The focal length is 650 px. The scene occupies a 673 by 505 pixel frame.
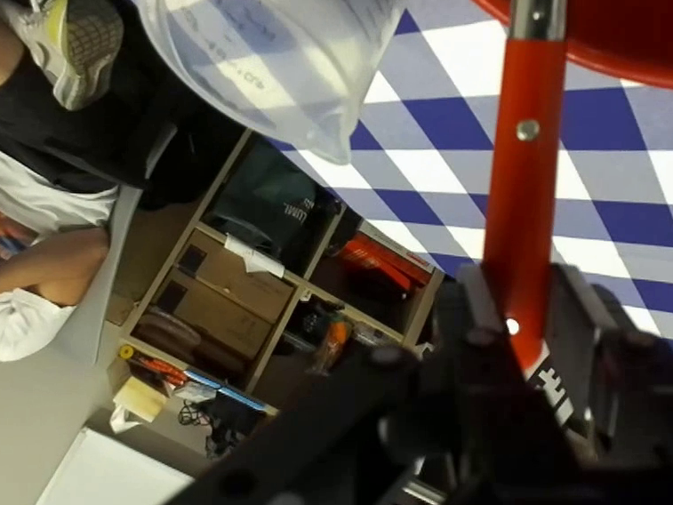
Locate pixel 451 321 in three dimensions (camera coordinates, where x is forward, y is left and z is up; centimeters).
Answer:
(14.0, -2.5, -1.5)

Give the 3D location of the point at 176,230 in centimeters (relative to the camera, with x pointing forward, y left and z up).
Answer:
(209.3, 49.6, 7.0)

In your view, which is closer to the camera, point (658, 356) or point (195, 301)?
point (658, 356)

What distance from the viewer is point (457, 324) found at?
0.455ft

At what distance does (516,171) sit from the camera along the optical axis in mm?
148

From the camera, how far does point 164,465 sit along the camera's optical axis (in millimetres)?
2189

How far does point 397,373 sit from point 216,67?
0.560 ft

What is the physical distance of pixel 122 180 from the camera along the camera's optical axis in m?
1.32

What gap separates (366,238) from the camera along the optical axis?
6.383ft

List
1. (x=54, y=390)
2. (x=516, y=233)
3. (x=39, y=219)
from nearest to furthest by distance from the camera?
(x=516, y=233) → (x=39, y=219) → (x=54, y=390)

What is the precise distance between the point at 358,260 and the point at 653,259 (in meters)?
1.62

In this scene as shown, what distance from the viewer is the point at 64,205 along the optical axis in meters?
1.60

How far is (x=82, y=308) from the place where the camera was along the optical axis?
1.81 metres

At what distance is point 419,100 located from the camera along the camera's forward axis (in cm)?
35.0

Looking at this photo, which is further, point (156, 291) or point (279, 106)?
point (156, 291)

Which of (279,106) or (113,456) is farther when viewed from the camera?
(113,456)

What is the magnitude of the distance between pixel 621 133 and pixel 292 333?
1762mm

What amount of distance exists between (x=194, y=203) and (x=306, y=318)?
1.679 ft

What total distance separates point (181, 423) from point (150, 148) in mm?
1132

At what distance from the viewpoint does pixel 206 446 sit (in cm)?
218.7

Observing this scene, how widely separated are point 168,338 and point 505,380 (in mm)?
1972

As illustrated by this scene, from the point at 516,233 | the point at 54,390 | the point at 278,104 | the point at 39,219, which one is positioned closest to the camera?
the point at 516,233

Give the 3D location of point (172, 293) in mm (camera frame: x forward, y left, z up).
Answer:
(2019, 489, -123)
